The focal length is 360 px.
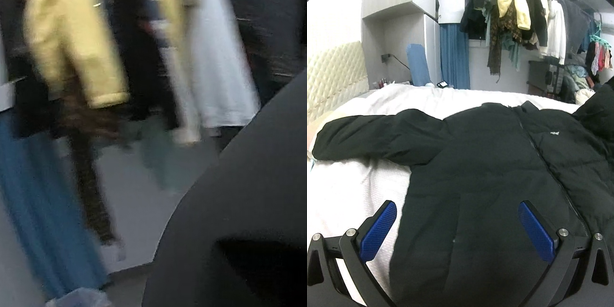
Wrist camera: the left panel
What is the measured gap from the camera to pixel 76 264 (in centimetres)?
211.9

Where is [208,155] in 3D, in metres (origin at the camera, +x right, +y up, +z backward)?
(0.354, -0.009, -2.293)

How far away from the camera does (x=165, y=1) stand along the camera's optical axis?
114.8cm

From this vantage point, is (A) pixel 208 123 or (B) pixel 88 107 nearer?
(B) pixel 88 107

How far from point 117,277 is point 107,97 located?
1.54m

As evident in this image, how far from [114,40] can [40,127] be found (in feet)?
2.76

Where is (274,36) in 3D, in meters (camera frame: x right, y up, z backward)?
(0.446, 0.447, -1.237)

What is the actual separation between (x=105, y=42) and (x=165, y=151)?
0.71 meters

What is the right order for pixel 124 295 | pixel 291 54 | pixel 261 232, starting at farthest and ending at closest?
pixel 124 295 → pixel 291 54 → pixel 261 232

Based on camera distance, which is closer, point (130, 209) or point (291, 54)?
point (291, 54)

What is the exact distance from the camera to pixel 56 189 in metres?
2.10

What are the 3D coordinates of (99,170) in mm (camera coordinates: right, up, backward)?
(-334, -108, -2193)

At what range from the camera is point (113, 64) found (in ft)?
3.55

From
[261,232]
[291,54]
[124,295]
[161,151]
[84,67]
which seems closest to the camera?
[261,232]

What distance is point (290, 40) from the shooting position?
122.6 centimetres

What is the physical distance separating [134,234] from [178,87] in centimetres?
141.8

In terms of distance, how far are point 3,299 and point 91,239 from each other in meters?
0.76

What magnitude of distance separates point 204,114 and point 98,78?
1.453 feet

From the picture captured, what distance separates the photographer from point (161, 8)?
3.695 feet

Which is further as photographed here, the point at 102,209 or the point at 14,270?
the point at 14,270

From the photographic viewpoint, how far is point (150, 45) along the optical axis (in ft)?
3.56

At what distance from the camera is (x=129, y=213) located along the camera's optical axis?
88.82 inches

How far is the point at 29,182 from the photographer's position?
2054 mm
